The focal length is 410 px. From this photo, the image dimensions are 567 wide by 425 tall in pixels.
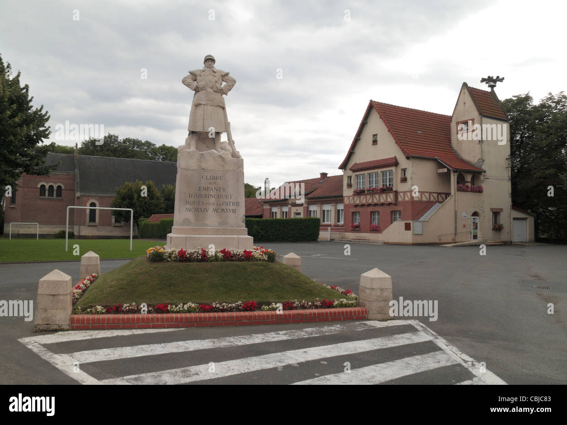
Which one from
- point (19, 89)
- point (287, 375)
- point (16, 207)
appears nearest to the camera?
point (287, 375)

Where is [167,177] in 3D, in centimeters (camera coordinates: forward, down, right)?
(6098, -524, -1749)

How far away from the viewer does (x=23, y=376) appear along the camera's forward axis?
4818mm

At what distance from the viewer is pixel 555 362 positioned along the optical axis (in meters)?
5.62

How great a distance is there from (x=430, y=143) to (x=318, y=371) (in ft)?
115

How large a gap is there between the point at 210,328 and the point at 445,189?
108ft

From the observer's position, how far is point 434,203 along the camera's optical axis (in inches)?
1379

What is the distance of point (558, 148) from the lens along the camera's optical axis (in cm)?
3501

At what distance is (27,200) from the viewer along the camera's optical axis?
50.5m

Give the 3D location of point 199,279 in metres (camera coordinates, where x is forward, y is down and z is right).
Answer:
(8.59, 1.43, -1.79)

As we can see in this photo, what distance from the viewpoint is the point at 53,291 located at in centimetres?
692

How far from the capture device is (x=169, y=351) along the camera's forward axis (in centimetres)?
585

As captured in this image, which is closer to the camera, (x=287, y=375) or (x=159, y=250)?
(x=287, y=375)

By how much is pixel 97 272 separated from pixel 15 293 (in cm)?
204

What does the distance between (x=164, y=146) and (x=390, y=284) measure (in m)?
73.3

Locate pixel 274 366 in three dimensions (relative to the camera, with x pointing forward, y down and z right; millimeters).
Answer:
(5241, 1996, -117)

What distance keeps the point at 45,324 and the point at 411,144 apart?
3309 centimetres

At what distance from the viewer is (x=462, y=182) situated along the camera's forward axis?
3579cm

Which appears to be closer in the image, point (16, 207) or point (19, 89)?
point (19, 89)

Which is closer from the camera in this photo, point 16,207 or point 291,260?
point 291,260

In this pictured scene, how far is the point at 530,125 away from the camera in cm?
3782

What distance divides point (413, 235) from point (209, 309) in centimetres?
2681

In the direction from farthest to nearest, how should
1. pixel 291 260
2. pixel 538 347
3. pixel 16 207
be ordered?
pixel 16 207 → pixel 291 260 → pixel 538 347
